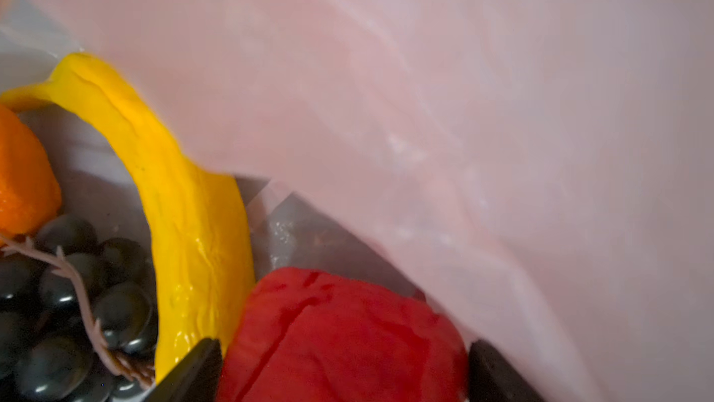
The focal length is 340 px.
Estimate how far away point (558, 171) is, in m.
0.128
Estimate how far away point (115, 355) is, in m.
0.112
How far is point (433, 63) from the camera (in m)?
0.133
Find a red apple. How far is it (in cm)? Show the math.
Position in the image: (339, 370)
Opposite edges: (223, 365), (467, 365)
Span in the image = 467 - 223 = 244 px
Physical span ~ 5.8 cm
Depth = focal length * physical span / span in the image = 340 * 5.8 / 244 = 8.1 cm
